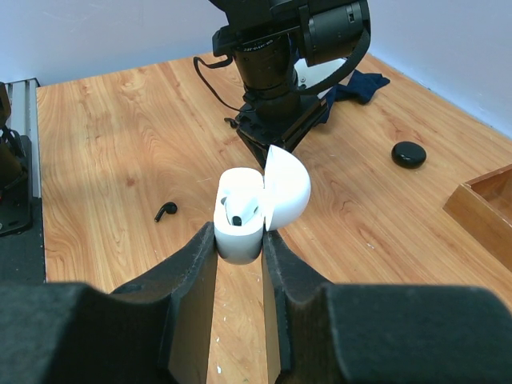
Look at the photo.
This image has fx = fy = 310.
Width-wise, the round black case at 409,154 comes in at 0.05 m.
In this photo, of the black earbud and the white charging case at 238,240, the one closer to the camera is the white charging case.
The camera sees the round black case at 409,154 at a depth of 0.46 m.
